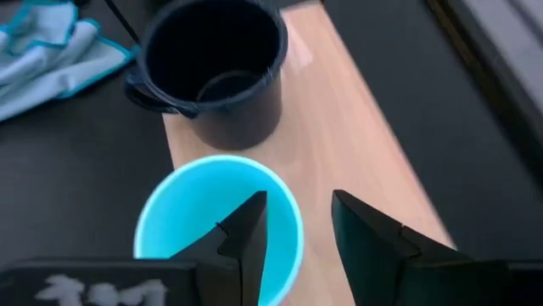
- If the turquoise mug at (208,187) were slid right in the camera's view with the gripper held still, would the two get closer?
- Yes
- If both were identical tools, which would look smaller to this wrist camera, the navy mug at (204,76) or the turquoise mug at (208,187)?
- The navy mug
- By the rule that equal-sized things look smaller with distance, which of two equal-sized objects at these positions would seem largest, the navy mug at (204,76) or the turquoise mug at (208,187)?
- The turquoise mug
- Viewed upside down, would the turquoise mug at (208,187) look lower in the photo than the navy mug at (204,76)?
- No
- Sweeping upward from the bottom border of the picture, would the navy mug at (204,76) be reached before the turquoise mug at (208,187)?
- No
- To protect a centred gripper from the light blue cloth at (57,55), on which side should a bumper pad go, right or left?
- Left
